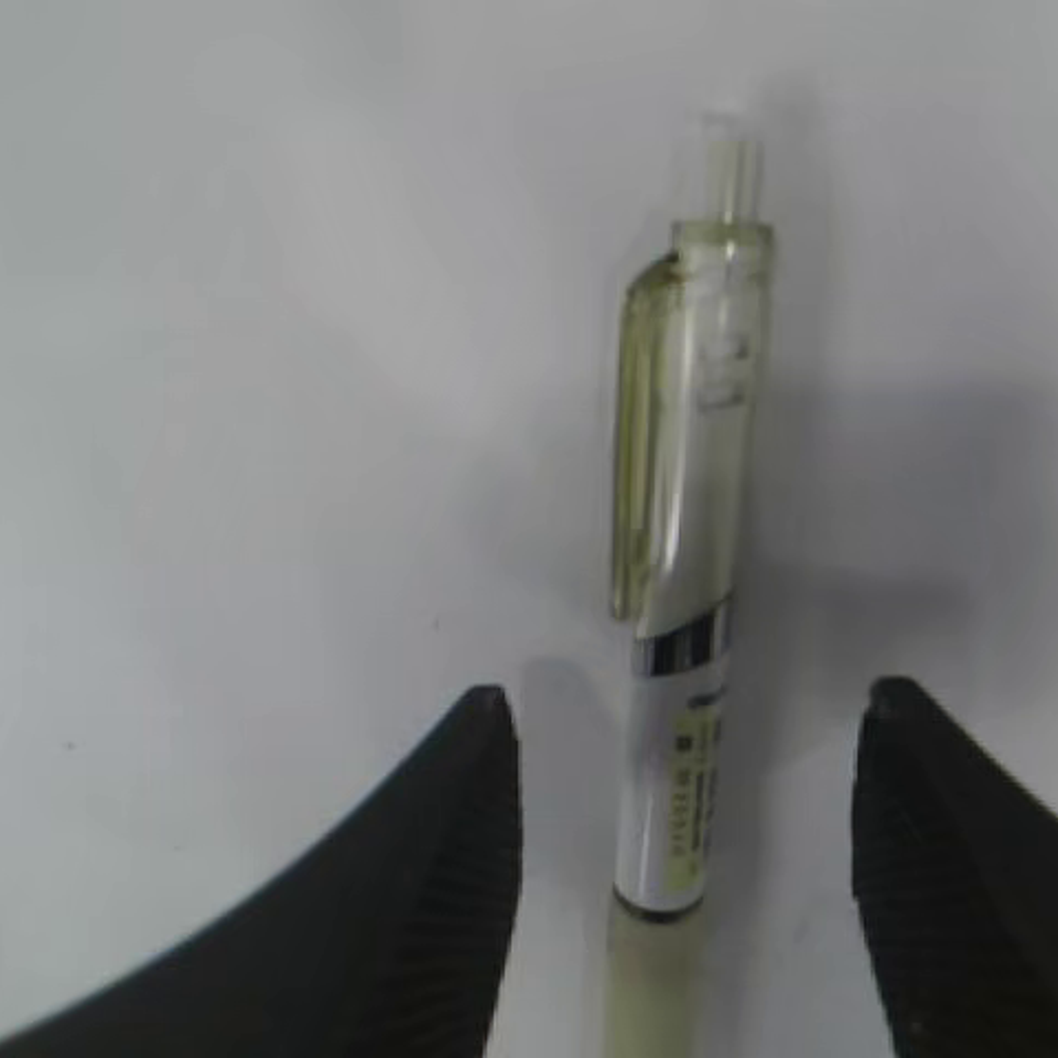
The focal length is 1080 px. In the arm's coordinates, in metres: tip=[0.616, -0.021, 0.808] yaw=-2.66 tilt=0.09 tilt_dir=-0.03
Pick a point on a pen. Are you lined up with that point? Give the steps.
Pen: pixel (686, 640)
Where the gripper would land: (682, 684)
Error right in the picture ≈ 0.001 m
Error up in the picture ≈ 0.005 m
Picture right, in the arm's axes = (cos(yaw), sin(yaw)) = (cos(-2.66), sin(-2.66)) = (-0.886, -0.463)
Picture up, in the arm's axes = (-sin(yaw), cos(yaw)) = (0.463, -0.886)
Move = error right * picture right + error up * picture up = 0.001 * (-0.886, -0.463) + 0.005 * (0.463, -0.886) = (0.001, -0.005) m
New position = tip + move = (0.616, -0.021) + (0.001, -0.005) = (0.617, -0.026) m
Distance to move = sqrt(0.001^2 + (-0.005)^2) = 0.005 m
Lined up (within 0.02 m)? 0.005 < 0.02, so yes
